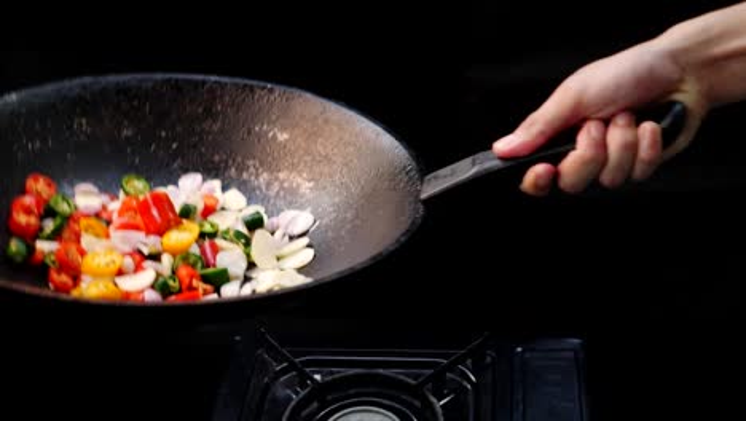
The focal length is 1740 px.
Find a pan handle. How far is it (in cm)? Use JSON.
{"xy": [550, 152], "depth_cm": 113.8}
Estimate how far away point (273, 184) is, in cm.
128.5
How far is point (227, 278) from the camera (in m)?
1.19
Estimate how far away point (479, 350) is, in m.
1.23
